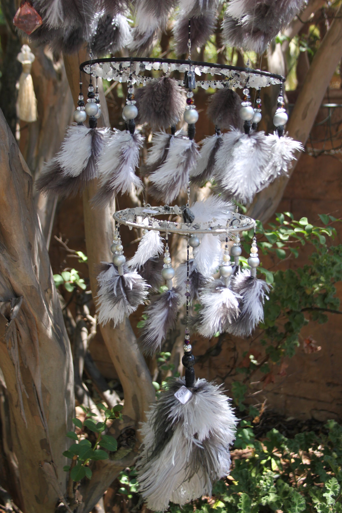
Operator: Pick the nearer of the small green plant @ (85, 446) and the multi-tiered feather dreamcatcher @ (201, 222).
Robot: the multi-tiered feather dreamcatcher
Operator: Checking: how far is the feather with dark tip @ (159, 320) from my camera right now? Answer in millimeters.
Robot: 918mm
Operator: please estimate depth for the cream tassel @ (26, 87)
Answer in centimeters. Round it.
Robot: 117cm
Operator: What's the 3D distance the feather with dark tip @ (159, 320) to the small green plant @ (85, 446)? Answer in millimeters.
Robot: 340mm
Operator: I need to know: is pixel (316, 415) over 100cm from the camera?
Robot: yes
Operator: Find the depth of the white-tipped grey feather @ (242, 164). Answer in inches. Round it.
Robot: 33in
